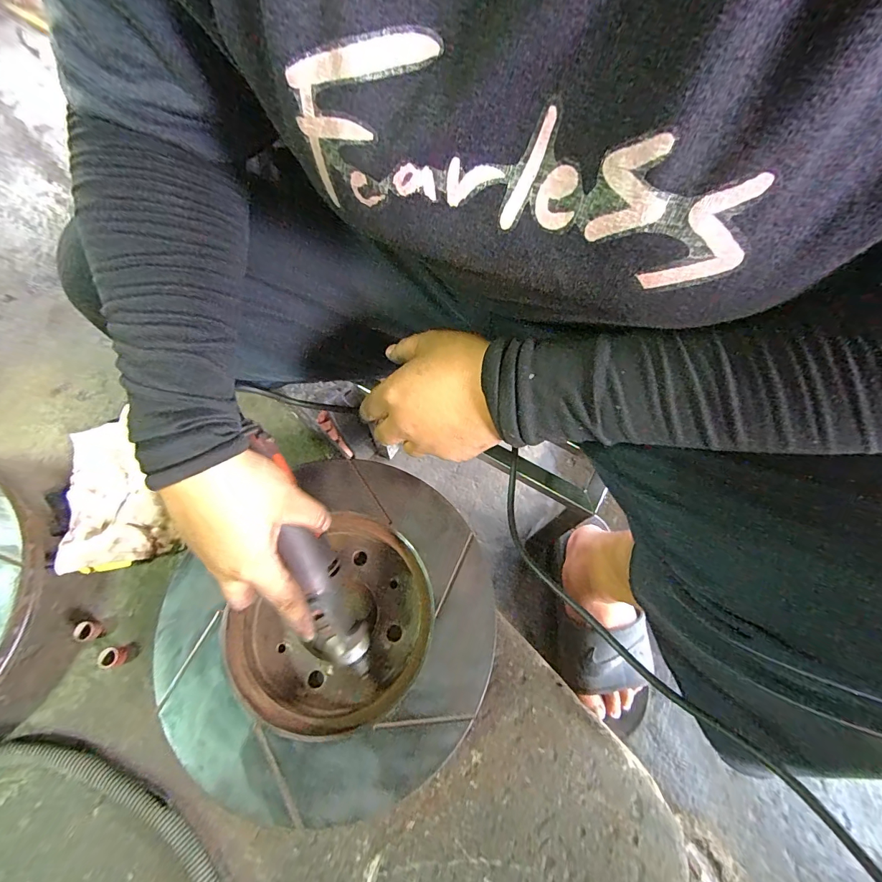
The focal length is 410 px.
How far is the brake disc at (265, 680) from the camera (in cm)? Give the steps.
Edges: (323, 460), (323, 828)
True size ≈ 29.9 cm
Size in the image = 828 - 460 = 368 px
Distance from the camera = focal length * true size / size in the image = 410 * 29.9 / 368 = 33.3 cm
